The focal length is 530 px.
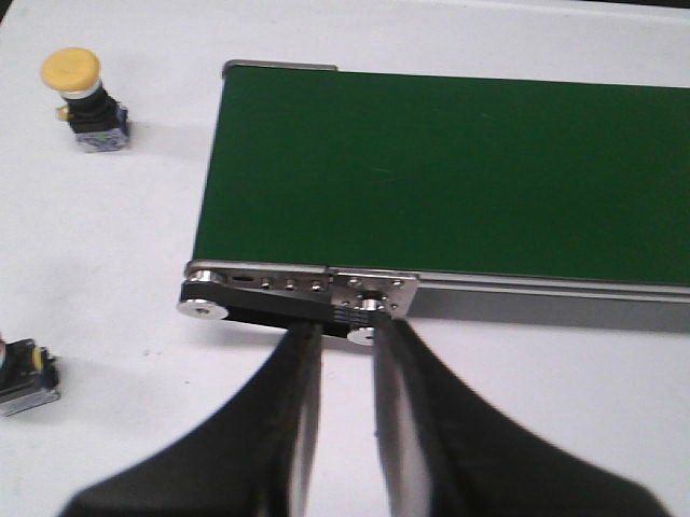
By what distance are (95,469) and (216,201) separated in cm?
16.9

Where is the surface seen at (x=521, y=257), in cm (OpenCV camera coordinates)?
(10.0, 1.3, 30.1)

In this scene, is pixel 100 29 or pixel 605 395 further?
pixel 100 29

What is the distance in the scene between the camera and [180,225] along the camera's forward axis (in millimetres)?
383

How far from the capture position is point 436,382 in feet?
0.29

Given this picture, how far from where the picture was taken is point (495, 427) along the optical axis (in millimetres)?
76

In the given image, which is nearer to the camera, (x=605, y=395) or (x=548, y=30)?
(x=605, y=395)

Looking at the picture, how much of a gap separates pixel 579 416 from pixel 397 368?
0.910 feet

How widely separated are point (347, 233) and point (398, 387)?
0.21 m

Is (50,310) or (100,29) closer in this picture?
(50,310)

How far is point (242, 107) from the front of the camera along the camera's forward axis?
0.35 m

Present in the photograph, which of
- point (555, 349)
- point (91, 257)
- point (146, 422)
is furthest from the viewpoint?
point (91, 257)

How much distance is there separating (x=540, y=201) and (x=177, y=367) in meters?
0.25

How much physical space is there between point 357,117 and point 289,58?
0.15m

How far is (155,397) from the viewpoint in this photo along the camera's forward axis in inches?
12.87

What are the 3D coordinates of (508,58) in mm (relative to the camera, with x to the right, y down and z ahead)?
(144, -156, 473)

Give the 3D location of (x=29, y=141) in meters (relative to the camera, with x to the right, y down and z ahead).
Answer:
(-0.246, -0.072, 0.415)

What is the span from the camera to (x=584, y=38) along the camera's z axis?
1.598 ft

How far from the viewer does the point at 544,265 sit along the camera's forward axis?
29.9 cm

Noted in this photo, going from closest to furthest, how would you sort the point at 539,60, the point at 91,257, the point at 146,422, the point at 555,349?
the point at 146,422, the point at 555,349, the point at 91,257, the point at 539,60

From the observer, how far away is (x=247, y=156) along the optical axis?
1.084ft

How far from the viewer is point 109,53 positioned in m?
0.46

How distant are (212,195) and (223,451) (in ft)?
0.86
